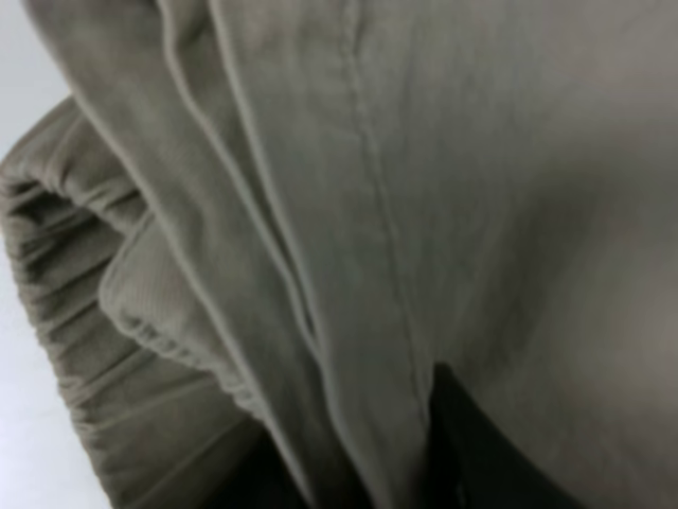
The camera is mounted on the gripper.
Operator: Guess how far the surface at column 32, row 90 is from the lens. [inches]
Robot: Approx. 6.9 inches
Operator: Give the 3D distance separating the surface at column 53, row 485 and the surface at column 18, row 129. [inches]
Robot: Approx. 3.7 inches
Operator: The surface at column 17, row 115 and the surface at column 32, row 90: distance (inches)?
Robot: Approx. 0.3 inches
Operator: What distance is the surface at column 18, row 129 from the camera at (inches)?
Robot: Approx. 6.8 inches
